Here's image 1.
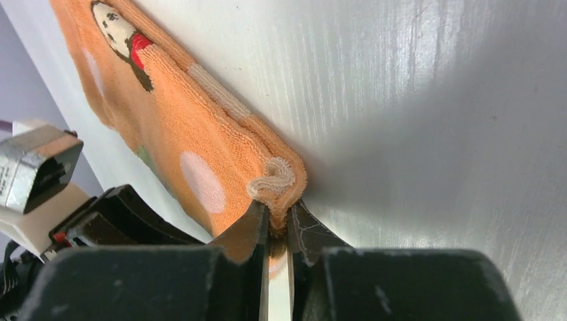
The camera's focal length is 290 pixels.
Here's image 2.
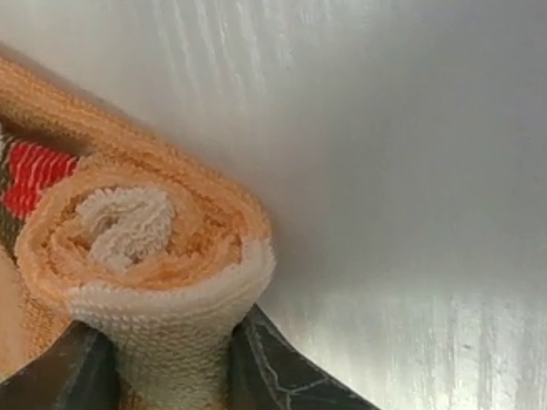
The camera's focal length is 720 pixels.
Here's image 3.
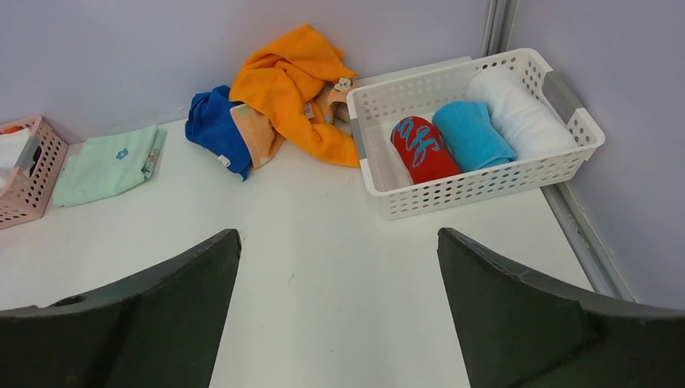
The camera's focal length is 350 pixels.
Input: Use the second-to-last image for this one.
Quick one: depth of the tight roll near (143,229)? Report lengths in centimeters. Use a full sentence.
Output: The photo places the tight roll near (143,229) at a depth of 13.2 centimeters.
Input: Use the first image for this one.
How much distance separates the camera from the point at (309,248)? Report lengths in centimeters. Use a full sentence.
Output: The photo places the point at (309,248) at a depth of 7.5 centimeters.
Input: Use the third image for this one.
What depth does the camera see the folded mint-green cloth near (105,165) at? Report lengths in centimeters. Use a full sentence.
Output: From where the picture was taken, the folded mint-green cloth near (105,165) is about 67.2 centimeters away.
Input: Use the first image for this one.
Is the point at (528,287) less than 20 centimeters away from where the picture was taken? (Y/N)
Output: Y
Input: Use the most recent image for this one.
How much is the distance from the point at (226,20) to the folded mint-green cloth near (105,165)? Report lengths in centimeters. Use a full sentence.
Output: Measured point to point, the point at (226,20) and the folded mint-green cloth near (105,165) are 36.5 centimeters apart.
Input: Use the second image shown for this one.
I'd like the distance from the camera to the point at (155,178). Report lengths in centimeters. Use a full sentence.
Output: In camera coordinates, the point at (155,178) has a depth of 13.9 centimeters.
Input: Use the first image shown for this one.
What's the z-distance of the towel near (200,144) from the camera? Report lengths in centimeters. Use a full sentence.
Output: Along the camera's viewing axis, the towel near (200,144) is 16.7 centimeters out.
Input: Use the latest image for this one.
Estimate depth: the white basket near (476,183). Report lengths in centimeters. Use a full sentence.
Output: The depth of the white basket near (476,183) is 45.4 centimeters.
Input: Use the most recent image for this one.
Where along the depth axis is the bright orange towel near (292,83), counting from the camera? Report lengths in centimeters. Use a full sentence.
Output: The depth of the bright orange towel near (292,83) is 60.1 centimeters.
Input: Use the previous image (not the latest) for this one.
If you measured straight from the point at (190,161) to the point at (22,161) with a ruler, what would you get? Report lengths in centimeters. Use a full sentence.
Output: The actual distance between the point at (190,161) and the point at (22,161) is close to 3.6 centimeters.
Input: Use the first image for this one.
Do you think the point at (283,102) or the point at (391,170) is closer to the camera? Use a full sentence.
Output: Of the point at (391,170) and the point at (283,102), the one nearer the lens is the point at (391,170).
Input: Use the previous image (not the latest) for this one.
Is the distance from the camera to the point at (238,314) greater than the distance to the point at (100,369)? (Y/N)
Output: Y
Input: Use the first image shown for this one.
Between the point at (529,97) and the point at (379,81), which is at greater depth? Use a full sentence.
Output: When the point at (529,97) and the point at (379,81) are compared by camera distance, the farther is the point at (379,81).
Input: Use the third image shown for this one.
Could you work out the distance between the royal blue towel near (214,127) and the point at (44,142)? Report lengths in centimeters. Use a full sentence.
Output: Between the royal blue towel near (214,127) and the point at (44,142), the distance is 37.2 centimeters.
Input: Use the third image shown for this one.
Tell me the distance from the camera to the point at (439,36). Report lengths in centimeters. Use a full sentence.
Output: The distance between the lens and the point at (439,36) is 64.8 centimeters.
